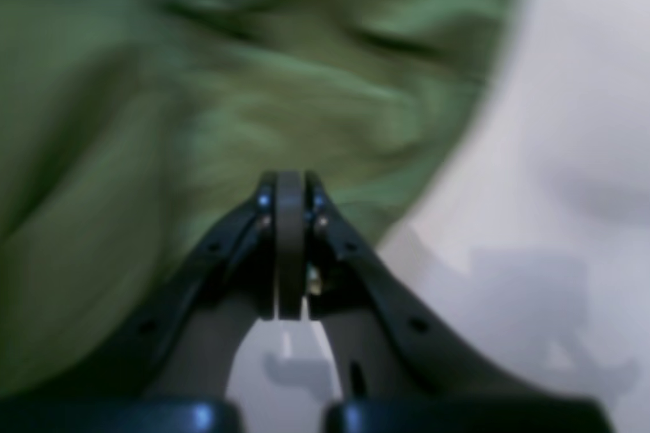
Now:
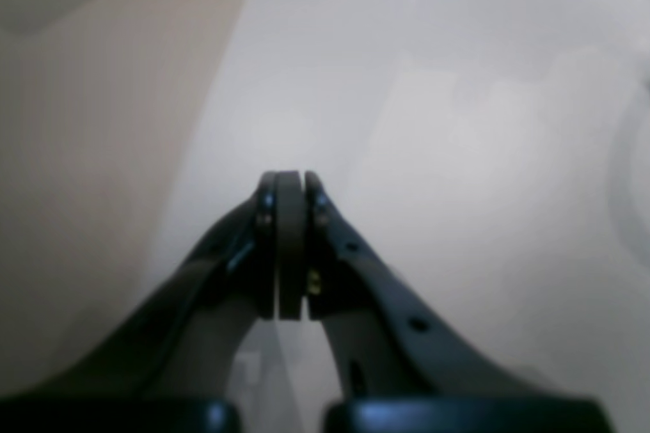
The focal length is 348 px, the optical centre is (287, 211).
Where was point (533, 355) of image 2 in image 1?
out of view
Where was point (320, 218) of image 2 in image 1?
on the gripper
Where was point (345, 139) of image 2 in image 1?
hidden
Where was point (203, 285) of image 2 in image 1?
on the gripper
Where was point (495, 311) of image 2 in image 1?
out of view
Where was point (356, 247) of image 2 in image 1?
on the gripper
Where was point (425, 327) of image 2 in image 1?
on the gripper
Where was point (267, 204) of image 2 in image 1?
on the gripper
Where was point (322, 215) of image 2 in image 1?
on the gripper
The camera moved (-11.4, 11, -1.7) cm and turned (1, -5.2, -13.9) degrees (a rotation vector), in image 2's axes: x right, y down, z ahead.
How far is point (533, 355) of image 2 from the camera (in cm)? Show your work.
Same point in image 1: out of view, so can't triangulate
Depth ≈ 17.3 cm
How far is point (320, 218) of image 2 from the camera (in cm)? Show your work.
Same point in image 1: it moves with the camera, so can't triangulate
Depth ≈ 9.6 cm
